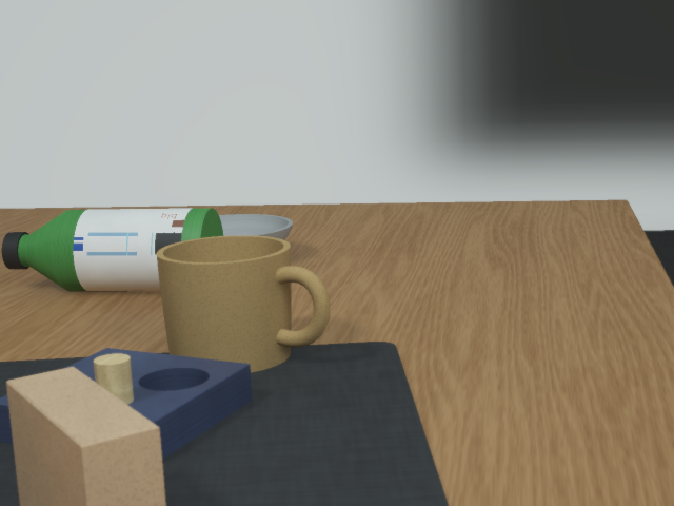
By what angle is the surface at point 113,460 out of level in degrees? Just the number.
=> 90
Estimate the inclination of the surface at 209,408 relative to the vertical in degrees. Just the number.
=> 0
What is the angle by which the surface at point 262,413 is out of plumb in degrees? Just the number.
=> 90
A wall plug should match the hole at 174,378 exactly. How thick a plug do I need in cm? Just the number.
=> 3.8
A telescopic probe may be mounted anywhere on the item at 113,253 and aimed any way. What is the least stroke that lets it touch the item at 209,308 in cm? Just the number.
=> 11.0
